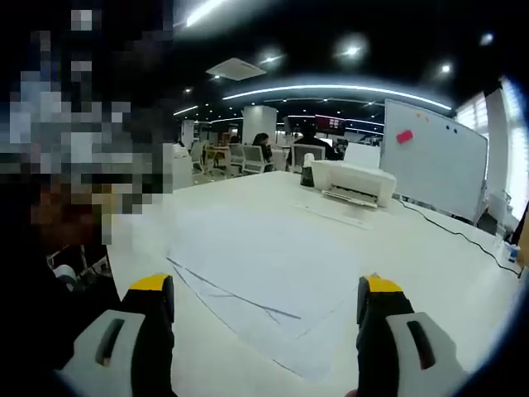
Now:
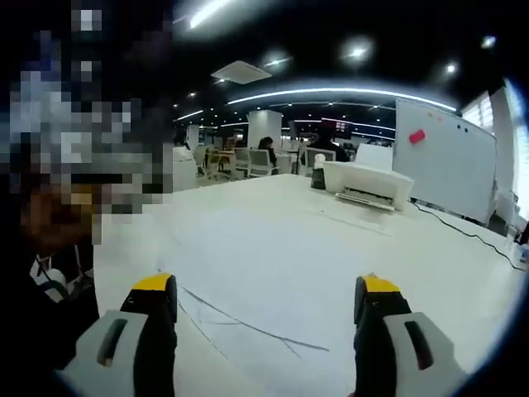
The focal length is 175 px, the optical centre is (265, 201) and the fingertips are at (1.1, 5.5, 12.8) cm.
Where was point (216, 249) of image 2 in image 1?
[213, 240]
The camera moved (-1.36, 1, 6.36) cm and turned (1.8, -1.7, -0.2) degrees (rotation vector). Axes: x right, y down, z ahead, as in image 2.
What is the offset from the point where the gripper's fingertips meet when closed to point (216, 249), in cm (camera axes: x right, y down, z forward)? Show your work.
Match in image 1: (213, 240)
Lens distortion: small
Corrected for the turn = (213, 240) rotated by (-1.8, 1.7, 0.2) degrees = (218, 245)
Parallax in y = 245 − 249 = -4 px, too small to triangulate
Estimated depth ≈ 30.9 cm
Right of the camera ≈ -9.3 cm
Down from the camera ≈ 9.1 cm
From the fingertips = (right, down, depth) − fingertips = (-9.3, 9.1, 30.9) − (1.1, 5.5, 12.8) = (-10.4, 3.6, 18.1) cm
If I closed now, would that point be between the fingertips? no
